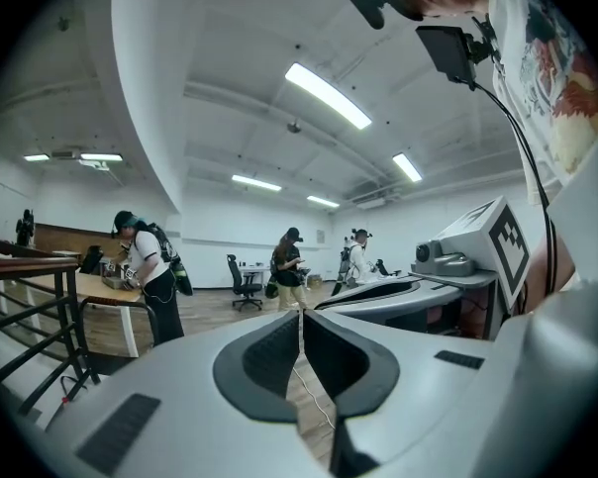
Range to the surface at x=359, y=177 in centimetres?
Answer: 398
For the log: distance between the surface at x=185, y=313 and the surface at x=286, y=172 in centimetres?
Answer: 401
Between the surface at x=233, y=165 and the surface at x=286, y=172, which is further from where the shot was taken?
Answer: surface at x=286, y=172
